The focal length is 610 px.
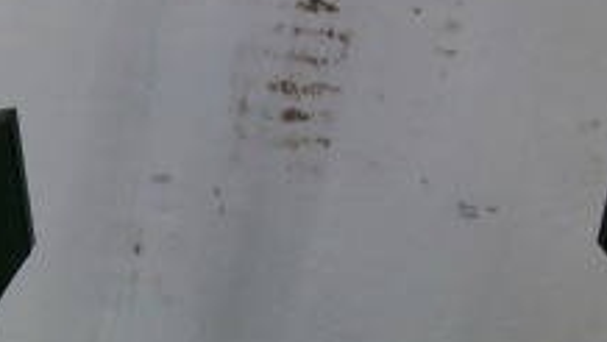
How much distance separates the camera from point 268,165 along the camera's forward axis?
249 millimetres

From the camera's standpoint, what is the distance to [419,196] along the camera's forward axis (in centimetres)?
25.2

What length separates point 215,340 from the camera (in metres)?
0.26

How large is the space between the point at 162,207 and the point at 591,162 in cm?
17.5

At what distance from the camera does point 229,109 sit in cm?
24.5

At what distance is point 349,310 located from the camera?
0.26 meters

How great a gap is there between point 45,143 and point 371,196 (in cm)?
13.7

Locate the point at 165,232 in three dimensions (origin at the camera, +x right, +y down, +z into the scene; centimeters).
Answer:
(-5.8, 2.5, 25.2)

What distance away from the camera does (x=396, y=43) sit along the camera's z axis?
243 millimetres

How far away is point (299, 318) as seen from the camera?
0.850ft

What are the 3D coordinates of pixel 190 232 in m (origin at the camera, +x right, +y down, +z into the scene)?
(-0.047, 0.025, 0.253)

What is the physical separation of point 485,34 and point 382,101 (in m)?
0.05

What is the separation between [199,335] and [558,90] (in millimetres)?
178

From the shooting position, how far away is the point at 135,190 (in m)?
0.25

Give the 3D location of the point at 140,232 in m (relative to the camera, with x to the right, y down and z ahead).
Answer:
(-0.069, 0.025, 0.252)

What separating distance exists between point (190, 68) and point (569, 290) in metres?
0.18

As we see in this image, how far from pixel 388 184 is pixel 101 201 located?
11.9 cm

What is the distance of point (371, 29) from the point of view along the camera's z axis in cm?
24.2
